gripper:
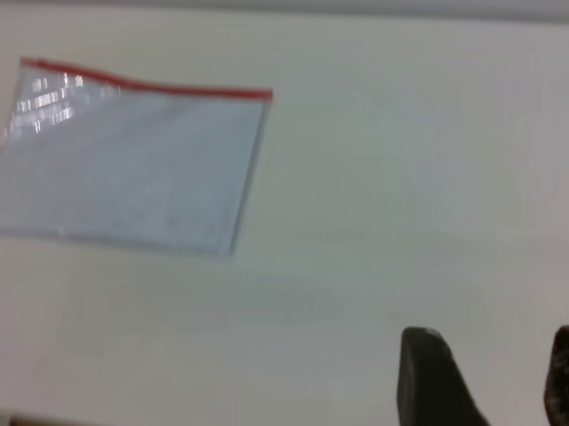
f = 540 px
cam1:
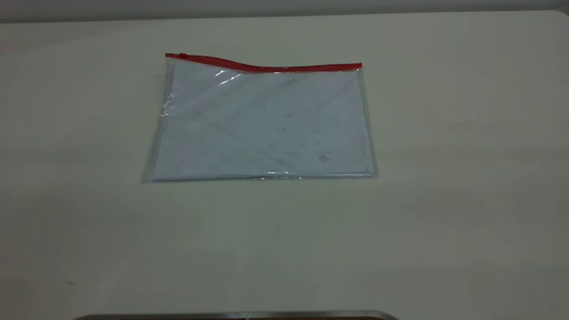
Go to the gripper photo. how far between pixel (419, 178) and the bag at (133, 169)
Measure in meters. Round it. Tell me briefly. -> The distance from pixel (419, 178) to the bag at (133, 169) is 0.30 metres.
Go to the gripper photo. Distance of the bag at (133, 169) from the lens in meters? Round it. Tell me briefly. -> In camera coordinates, the bag at (133, 169) has a depth of 0.59 metres.
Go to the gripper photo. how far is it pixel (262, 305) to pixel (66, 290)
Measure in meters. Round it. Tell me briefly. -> Between pixel (262, 305) and pixel (66, 290), the distance is 0.19 metres.
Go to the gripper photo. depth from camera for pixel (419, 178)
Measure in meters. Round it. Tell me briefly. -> From the lens, pixel (419, 178) is about 0.55 metres away.
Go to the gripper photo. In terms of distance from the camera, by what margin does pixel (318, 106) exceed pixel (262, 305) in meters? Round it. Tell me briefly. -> The depth of pixel (318, 106) exceeds that of pixel (262, 305) by 0.12 metres.
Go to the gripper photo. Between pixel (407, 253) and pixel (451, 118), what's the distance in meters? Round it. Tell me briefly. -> Straight-line distance, pixel (407, 253) to pixel (451, 118): 0.18 metres.
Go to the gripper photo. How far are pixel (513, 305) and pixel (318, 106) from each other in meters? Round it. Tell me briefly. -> The real-world distance between pixel (513, 305) and pixel (318, 106) is approximately 0.30 metres.
